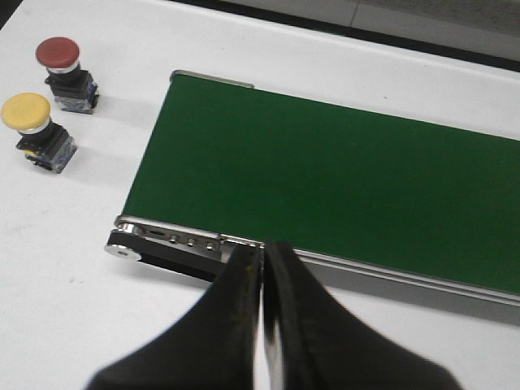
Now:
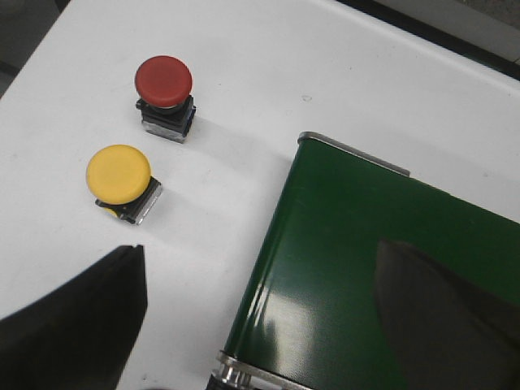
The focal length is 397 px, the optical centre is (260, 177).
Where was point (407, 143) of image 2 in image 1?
[274, 90]
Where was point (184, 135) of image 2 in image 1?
[90, 105]
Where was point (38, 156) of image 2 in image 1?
out of view
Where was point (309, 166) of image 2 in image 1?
[176, 91]
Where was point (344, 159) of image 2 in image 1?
[204, 83]
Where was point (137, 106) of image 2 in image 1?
[46, 82]
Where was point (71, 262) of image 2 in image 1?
[3, 207]
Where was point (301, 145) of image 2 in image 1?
[172, 81]
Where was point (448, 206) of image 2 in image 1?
[287, 102]
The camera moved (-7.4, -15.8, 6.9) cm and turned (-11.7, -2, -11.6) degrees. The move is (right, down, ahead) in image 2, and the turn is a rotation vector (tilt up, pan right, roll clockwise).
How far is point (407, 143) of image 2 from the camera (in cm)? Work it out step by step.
Match in image 1: (274, 90)
Lens distortion: small
With the camera's turn undone = (274, 90) rotated by (11.7, 2, 11.6) degrees = (316, 6)
Disparity in y = 6 - 143 = -137 px
Pixels from centre = 6 - 177 = -171 px
Depth = (focal length · move down - pixels from centre · move ahead) / disparity = (397 · (-15.8) - (-171) · 6.9) / (-137) = (-6272.6 - (-1179.9)) / (-137) = -5092.7 / (-137) = 37.2 cm
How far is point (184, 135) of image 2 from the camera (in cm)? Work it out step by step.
Match in image 1: (90, 105)
Lens distortion: small
With the camera's turn undone = (90, 105) rotated by (11.7, 2, 11.6) degrees = (122, -15)
Disparity in y = -15 - 135 = -150 px
Pixels from centre = -15 - 177 = -192 px
Depth = (focal length · move down - pixels from centre · move ahead) / disparity = (397 · (-15.8) - (-192) · 6.9) / (-150) = (-6272.6 - (-1324.8)) / (-150) = -4947.8 / (-150) = 33.0 cm
